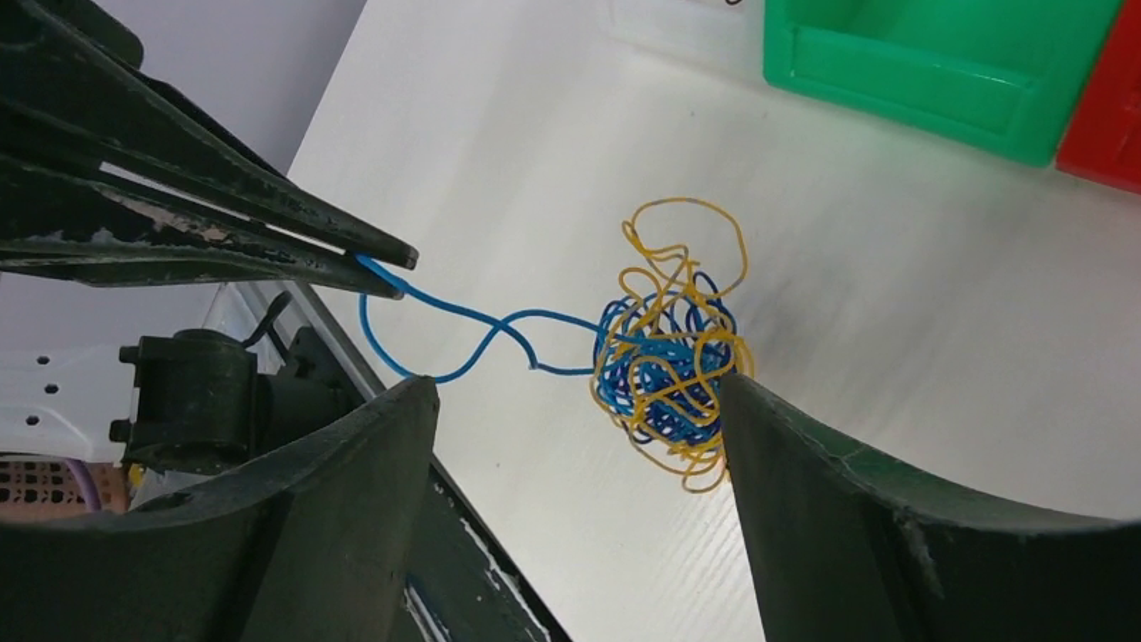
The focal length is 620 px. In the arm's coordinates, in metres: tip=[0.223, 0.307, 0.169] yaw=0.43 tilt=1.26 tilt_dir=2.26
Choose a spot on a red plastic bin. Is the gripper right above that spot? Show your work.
Red plastic bin: at (1126, 138)
Where the gripper would land: (799, 433)
Gap right in the picture ≈ 0.123 m
Gap up in the picture ≈ 0.079 m
Picture right, in the arm's axes = (cos(yaw), sin(yaw)) = (cos(0.43), sin(0.43)) = (0.909, 0.417)
Picture up, in the arm's axes = (-sin(yaw), cos(yaw)) = (-0.417, 0.909)
Move = gap right × picture right + gap up × picture up = 0.123 × (0.909, 0.417) + 0.079 × (-0.417, 0.909) = (0.079, 0.123) m
Target = tip + move = (0.223, 0.307) + (0.079, 0.123) = (0.302, 0.430) m
Length of the move = √(0.079² + 0.123²) = 0.146 m
Lined up (within 0.02 m)? 0.146 ≥ 0.02, so no
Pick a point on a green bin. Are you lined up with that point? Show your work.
Green bin: at (966, 74)
Where the gripper would land: (799, 433)
Gap right in the picture ≈ 0.087 m
Gap up in the picture ≈ 0.115 m
Picture right, in the arm's axes = (cos(yaw), sin(yaw)) = (cos(0.43), sin(0.43)) = (0.909, 0.417)
Picture up, in the arm's axes = (-sin(yaw), cos(yaw)) = (-0.417, 0.909)
Move = gap right × picture right + gap up × picture up = 0.087 × (0.909, 0.417) + 0.115 × (-0.417, 0.909) = (0.031, 0.141) m
Target = tip + move = (0.223, 0.307) + (0.031, 0.141) = (0.254, 0.448) m
Length of the move = √(0.031² + 0.141²) = 0.144 m
Lined up (within 0.02 m)? 0.144 ≥ 0.02, so no
